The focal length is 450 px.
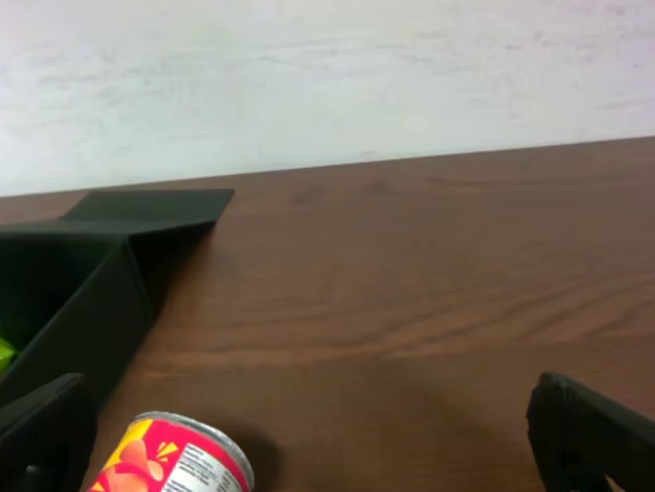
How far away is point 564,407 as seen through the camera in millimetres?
85

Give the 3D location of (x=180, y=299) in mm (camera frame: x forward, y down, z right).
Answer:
(386, 46, -127)

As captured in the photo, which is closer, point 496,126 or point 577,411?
point 577,411

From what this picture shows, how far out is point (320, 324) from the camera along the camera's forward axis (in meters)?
0.35

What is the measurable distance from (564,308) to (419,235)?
145mm

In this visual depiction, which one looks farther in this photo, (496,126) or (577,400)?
(496,126)

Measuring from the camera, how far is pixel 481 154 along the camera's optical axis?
0.61 metres

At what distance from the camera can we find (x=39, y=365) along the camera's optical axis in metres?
0.23

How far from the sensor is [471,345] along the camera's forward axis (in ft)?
1.07

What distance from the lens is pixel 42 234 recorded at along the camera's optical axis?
33.6 cm

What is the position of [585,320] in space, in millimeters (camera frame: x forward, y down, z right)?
(340, 55, 189)

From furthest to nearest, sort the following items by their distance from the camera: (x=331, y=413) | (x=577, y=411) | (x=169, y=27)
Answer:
(x=169, y=27), (x=331, y=413), (x=577, y=411)

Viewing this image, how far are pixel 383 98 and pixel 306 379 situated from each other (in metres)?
0.40

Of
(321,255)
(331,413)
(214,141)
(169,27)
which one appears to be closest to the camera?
(331,413)

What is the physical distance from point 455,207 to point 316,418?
29.7 cm

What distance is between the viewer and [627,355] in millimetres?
310

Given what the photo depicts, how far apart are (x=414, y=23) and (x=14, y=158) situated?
54.3 centimetres

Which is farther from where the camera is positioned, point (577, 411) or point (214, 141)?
point (214, 141)

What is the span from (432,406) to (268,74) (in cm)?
43.2

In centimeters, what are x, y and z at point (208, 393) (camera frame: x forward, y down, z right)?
(30.0, 9.8, -8.0)

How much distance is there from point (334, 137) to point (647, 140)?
0.42 m

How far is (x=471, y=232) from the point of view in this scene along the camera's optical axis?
0.45 meters

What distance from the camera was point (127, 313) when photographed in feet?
1.08
